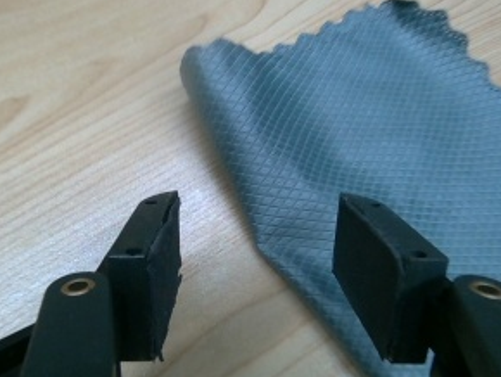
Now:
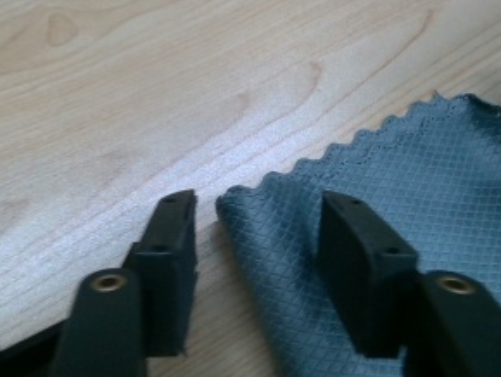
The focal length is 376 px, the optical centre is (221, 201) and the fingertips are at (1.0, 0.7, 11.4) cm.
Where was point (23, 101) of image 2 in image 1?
[23, 28]
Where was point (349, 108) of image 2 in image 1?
[293, 19]
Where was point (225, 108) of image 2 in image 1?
[188, 25]
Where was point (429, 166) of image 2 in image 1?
[361, 55]
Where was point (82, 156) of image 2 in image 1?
[72, 64]
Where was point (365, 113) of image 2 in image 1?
[307, 22]
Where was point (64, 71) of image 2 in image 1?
[56, 7]
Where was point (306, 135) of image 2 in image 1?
[257, 40]
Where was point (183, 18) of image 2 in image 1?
out of view
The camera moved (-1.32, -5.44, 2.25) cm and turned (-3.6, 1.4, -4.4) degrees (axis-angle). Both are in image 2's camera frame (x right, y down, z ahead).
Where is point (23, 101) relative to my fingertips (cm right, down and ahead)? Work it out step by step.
In image 1: (23, 28)
Lens distortion: small
Corrected for the turn = (23, 28) rotated by (3.6, -1.4, 4.4) degrees = (20, -20)
Parallax in y = -20 - 101 = -121 px
Pixels from centre = -20 - 201 = -221 px
Depth = (focal length * move down - pixels from centre * move ahead) / parallax = (376 * (-5.44) - (-221) * 2.25) / (-121) = (-2045.44 - (-497.25)) / (-121) = -1548.19 / (-121) = 12.8 cm
Right of the camera = (x - centre x) * depth / focal length = (23 - 221) * 12.8 / 376 = -6.7 cm
Down from the camera = (y - centre y) * depth / focal length = (101 - 201) * 12.8 / 376 = -3.4 cm
From the fingertips = (right, down, depth) - fingertips = (-6.7, -3.4, 12.8) - (1.0, 0.7, 11.4) = (-7.7, -4.1, 1.4) cm
Between the fingers? no
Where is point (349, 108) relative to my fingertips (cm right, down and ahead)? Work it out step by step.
In image 1: (293, 19)
Lens distortion: small
Corrected for the turn = (293, 19) rotated by (3.6, -1.4, 4.4) degrees = (301, -4)
Parallax in y = -4 - 108 = -112 px
Pixels from centre = -4 - 201 = -205 px
Depth = (focal length * move down - pixels from centre * move ahead) / parallax = (376 * (-5.44) - (-205) * 2.25) / (-112) = (-2045.44 - (-461.25)) / (-112) = -1584.19 / (-112) = 14.1 cm
Right of the camera = (x - centre x) * depth / focal length = (349 - 221) * 14.1 / 376 = 4.8 cm
Down from the camera = (y - centre y) * depth / focal length = (108 - 201) * 14.1 / 376 = -3.5 cm
From the fingertips = (right, down, depth) - fingertips = (4.8, -3.5, 14.1) - (1.0, 0.7, 11.4) = (3.8, -4.2, 2.7) cm
Between the fingers? no
